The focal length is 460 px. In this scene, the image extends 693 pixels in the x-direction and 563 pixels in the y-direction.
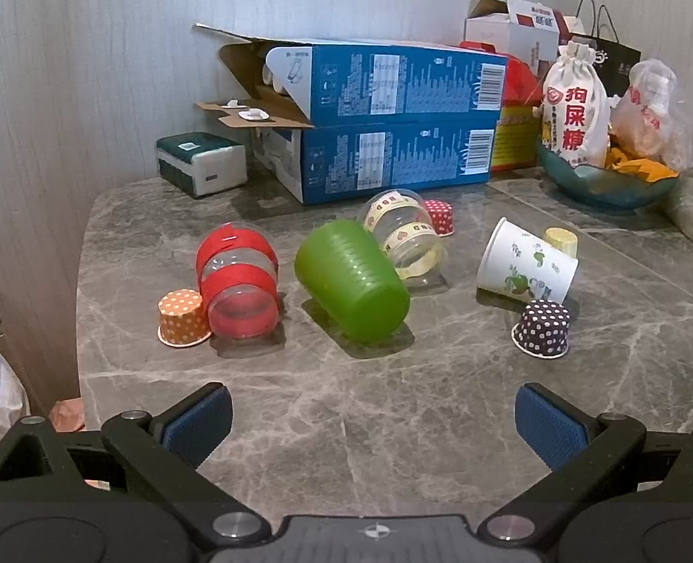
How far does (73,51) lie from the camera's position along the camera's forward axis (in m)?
0.53

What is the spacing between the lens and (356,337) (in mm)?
334

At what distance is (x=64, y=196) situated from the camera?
24.42 inches

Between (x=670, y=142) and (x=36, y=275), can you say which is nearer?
(x=670, y=142)

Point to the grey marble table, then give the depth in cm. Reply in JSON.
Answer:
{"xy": [372, 426], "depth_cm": 27.6}

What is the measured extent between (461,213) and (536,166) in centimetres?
29.4

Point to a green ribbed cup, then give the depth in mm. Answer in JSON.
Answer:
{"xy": [350, 289], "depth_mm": 321}

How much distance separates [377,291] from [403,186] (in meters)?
0.33

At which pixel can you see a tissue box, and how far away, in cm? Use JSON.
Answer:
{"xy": [202, 165], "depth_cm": 57.2}

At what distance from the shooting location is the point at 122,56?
0.57 metres

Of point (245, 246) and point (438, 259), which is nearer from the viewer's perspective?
point (245, 246)

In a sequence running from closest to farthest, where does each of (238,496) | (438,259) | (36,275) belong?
(238,496) < (438,259) < (36,275)

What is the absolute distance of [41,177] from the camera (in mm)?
587

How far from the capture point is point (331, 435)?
0.882 feet

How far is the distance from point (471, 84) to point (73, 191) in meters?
0.61

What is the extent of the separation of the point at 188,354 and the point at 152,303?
83mm

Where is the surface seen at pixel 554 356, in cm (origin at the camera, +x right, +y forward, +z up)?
(15.9, 32.9, -5.8)

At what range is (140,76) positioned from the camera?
0.60 metres

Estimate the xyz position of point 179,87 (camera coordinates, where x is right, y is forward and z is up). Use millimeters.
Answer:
(-258, 634, 295)

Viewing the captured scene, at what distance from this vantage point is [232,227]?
35.2 centimetres
